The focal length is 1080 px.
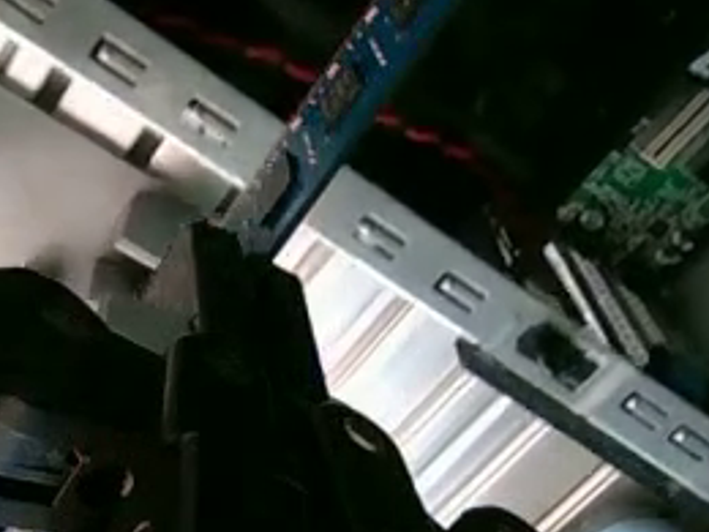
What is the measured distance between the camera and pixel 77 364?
111mm

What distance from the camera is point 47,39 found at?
0.215 meters

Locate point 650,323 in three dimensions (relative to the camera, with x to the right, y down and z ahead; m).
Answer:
(0.098, 0.020, 0.388)

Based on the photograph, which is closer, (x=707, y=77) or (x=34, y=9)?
(x=34, y=9)

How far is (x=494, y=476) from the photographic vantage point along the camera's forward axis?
476mm

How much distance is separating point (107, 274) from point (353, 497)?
29.2cm

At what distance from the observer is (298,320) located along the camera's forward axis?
0.151 meters

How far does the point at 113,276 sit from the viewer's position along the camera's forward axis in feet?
1.289

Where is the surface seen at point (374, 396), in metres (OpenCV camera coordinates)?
(0.008, 0.055, 0.455)

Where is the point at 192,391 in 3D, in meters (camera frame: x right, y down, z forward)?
(-0.017, 0.013, 0.113)

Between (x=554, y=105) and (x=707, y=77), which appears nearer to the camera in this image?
(x=707, y=77)

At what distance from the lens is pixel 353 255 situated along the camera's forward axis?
0.239 metres

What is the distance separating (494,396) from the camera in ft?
1.506

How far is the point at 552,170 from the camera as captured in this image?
1.140ft

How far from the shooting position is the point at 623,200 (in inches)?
16.14

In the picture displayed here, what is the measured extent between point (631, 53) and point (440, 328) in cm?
13.7

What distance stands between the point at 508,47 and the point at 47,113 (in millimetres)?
163

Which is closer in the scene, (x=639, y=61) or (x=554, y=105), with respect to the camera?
(x=639, y=61)

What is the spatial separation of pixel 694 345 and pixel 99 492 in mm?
314

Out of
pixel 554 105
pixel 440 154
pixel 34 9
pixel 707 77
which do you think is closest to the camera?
pixel 34 9

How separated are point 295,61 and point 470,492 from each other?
0.960 ft

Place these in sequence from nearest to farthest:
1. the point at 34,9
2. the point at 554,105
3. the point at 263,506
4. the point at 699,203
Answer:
the point at 263,506 → the point at 34,9 → the point at 554,105 → the point at 699,203

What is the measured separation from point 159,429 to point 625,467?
22.5 centimetres
